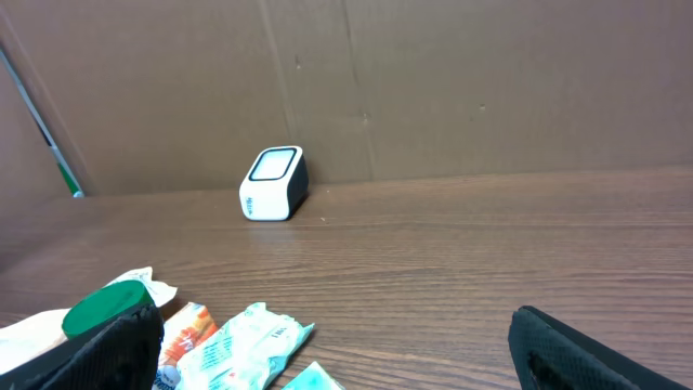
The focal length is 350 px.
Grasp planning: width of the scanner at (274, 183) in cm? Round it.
12 centimeters.

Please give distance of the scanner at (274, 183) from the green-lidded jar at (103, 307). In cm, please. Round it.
30 centimeters.

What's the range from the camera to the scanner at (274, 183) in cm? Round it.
56 centimeters.

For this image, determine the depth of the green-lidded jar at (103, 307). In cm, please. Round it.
30 centimeters.

